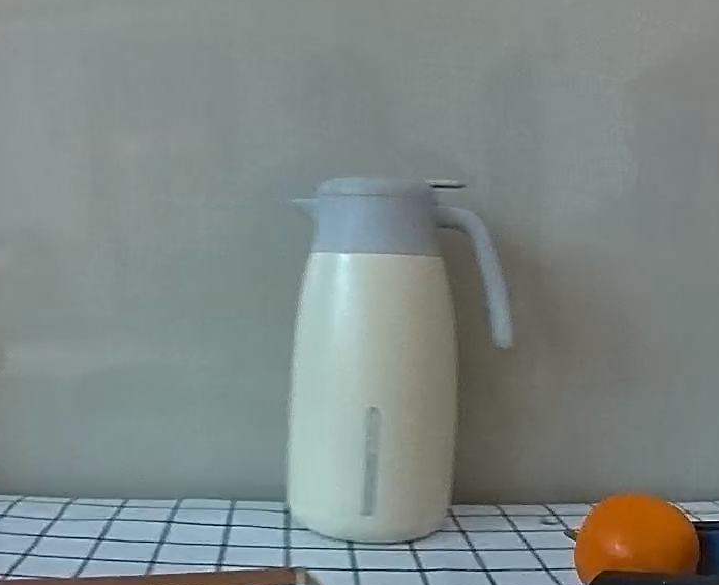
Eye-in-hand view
1. What's the depth of pixel column 48, row 271 in this frame?
[A] 65 centimetres
[B] 32 centimetres
[A] 65 centimetres
2. How long would a straight line from pixel column 319, row 218 to pixel column 338, row 145 be?
[A] 8 centimetres
[B] 11 centimetres
[B] 11 centimetres
3. Pixel column 81, row 416 is how far from the camera?
[A] 39 centimetres
[B] 23 centimetres
[C] 14 centimetres
[D] 65 centimetres
[D] 65 centimetres
4. What is the distance between the camera and pixel column 715, row 350?
[A] 71 centimetres
[B] 48 centimetres
[A] 71 centimetres
5. Range to pixel column 319, row 218?
[A] 130 centimetres
[B] 59 centimetres
[B] 59 centimetres
6. quick q: pixel column 338, row 145 under 96 centimetres from the cam?
[A] Yes
[B] No
[A] Yes
7. What is the distance between the camera and pixel column 395, row 144?
[A] 68 centimetres
[B] 44 centimetres
[A] 68 centimetres
8. How far does the camera sit from pixel column 533, row 508?
[A] 146 centimetres
[B] 30 centimetres
[C] 321 centimetres
[D] 66 centimetres
[D] 66 centimetres
